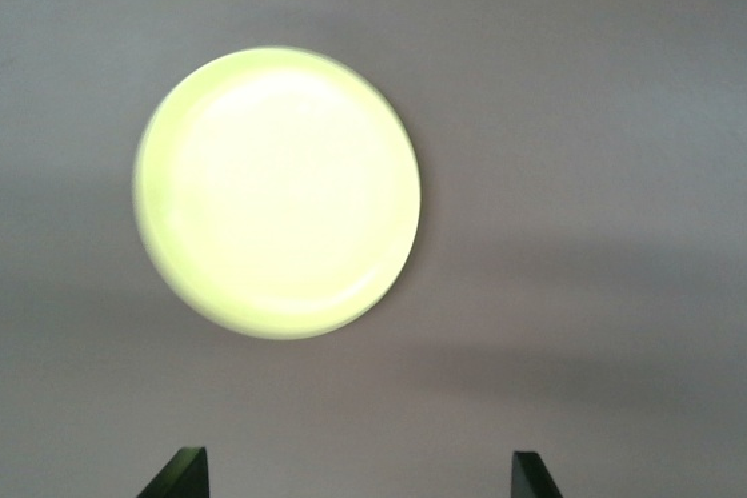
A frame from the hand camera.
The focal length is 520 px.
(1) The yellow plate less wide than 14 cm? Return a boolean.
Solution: false
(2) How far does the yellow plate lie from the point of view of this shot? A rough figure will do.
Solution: 35 cm
